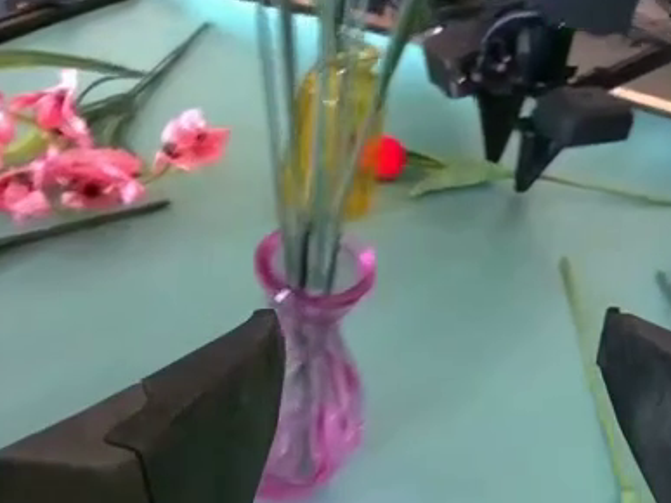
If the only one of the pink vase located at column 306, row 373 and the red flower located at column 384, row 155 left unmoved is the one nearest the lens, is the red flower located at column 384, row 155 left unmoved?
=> no
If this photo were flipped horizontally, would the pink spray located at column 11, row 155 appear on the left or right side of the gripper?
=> right
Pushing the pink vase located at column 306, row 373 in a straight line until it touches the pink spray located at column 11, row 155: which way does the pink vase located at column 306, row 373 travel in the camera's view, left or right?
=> left
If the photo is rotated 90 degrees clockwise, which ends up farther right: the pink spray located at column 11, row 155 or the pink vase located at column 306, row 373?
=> the pink spray
